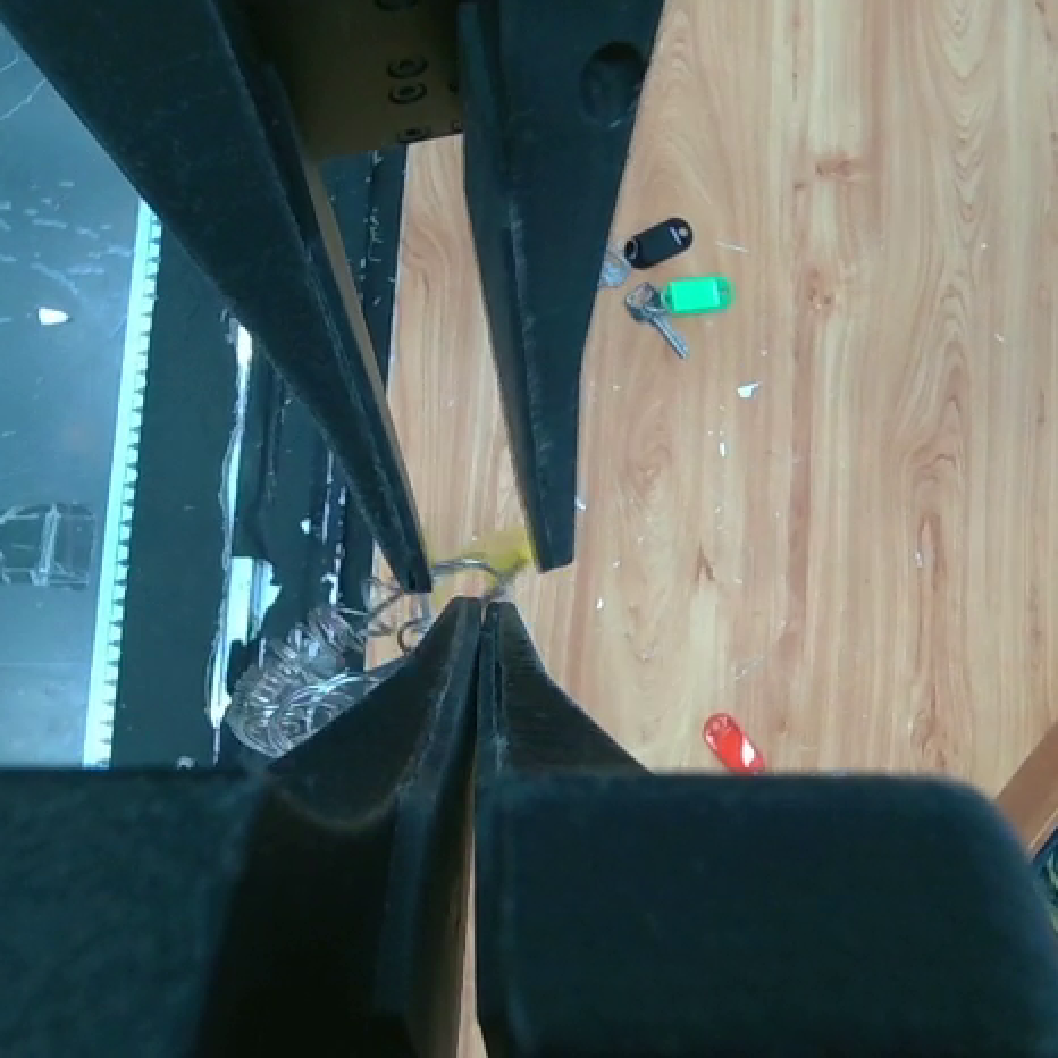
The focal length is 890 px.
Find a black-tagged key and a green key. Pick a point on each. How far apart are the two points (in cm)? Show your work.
Black-tagged key: at (670, 239), depth ≈ 55.8 cm
Green key: at (686, 296), depth ≈ 55.7 cm
Difference across the image ≈ 3.8 cm
Depth difference = 55.8 - 55.7 = 0.1 cm
Total distance = √(difference across the image² + depth difference²) = √(3.8² + 0.1²) = 3.8 cm
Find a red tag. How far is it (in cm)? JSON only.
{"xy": [725, 739], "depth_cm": 54.1}
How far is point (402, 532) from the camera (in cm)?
13.8
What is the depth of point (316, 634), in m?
0.51
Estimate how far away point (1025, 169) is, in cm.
61.5
